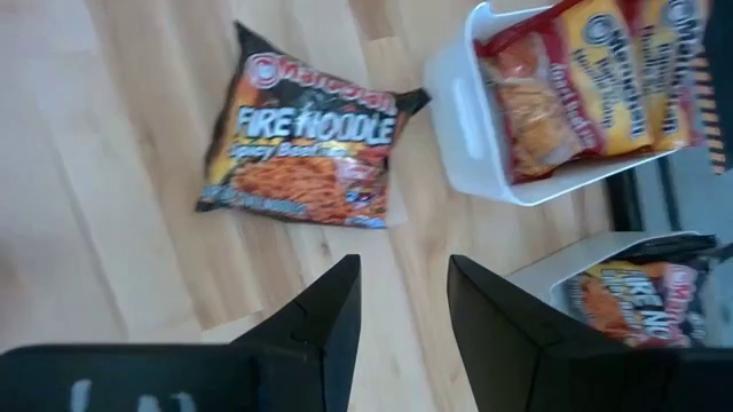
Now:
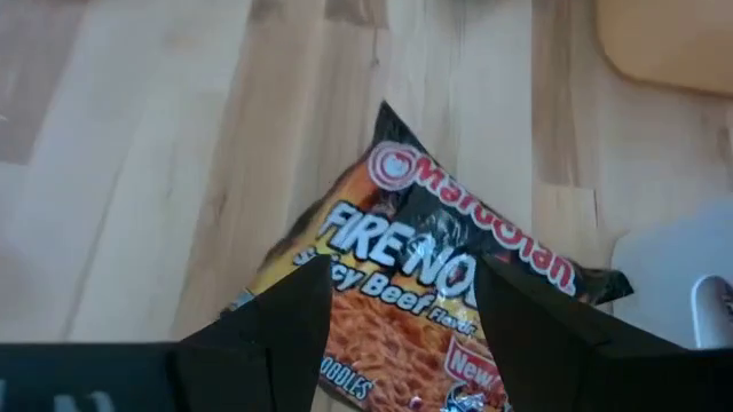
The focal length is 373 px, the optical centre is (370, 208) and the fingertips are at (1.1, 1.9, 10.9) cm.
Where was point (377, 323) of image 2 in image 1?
[294, 170]
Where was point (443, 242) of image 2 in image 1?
[313, 109]
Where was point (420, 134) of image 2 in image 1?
[270, 35]
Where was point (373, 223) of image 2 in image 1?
[268, 113]
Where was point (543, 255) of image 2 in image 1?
[373, 96]
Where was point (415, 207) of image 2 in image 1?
[288, 94]
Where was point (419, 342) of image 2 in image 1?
[321, 170]
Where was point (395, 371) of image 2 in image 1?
[314, 191]
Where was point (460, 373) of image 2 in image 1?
[349, 177]
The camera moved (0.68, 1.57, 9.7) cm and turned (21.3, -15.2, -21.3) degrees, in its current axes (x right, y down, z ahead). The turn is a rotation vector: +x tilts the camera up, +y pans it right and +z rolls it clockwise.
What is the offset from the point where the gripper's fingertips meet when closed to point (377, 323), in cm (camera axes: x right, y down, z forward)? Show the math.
In image 1: (294, 170)
Lens distortion: small
Without the rotation = (294, 170) rotated by (-21.3, 15.2, 21.3) degrees = (385, 301)
Parallax in y = 301 - 323 = -22 px
Pixels from centre = 301 - 208 = 93 px
Depth = (focal length * move down - pixels from centre * move ahead) / parallax = (373 * 1.57 - 93 * 9.7) / (-22) = (585.61 - 902.1) / (-22) = -316.49 / (-22) = 14.4 cm
Right of the camera = (x - centre x) * depth / focal length = (377 - 370) * 14.4 / 373 = 0.3 cm
Down from the camera = (y - centre y) * depth / focal length = (323 - 208) * 14.4 / 373 = 4.4 cm
Offset = (right, down, depth) - fingertips = (0.3, 4.4, 14.4) - (1.1, 1.9, 10.9) = (-0.8, 2.5, 3.5) cm
If I closed now, would that point be between the fingertips? no
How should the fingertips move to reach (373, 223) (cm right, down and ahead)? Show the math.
In image 1: (268, 113)
Lens distortion: small, but the point shifts too little to triangulate reliably
Estimated depth: about 14.8 cm
Right of the camera = (x - centre x) * depth / focal length = (373 - 370) * 14.8 / 373 = 0.1 cm
Down from the camera = (y - centre y) * depth / focal length = (223 - 208) * 14.8 / 373 = 0.6 cm
Offset = (right, down, depth) - fingertips = (0.1, 0.6, 14.8) - (1.1, 1.9, 10.9) = (-1.0, -1.3, 3.9) cm
If I closed now, would that point be between the fingertips? no
